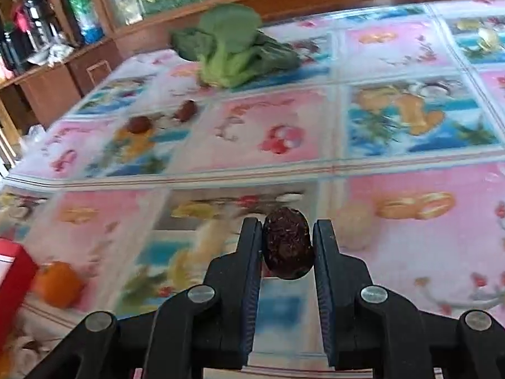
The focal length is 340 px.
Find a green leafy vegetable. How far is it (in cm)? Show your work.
Position in the image: (233, 53)
Edges: (201, 80), (259, 27)
Apparent span = √((259 − 201)² + (80 − 27)²) = 79 px
Actual span ≈ 9.6 cm
Depth = focal length × actual span / apparent span = 340 × 9.6 / 79 = 41.3 cm
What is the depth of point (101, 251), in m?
0.230
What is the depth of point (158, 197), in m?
0.271
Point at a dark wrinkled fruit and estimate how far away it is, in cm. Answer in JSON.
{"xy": [289, 254], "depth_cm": 11.1}
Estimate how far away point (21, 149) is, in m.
1.543
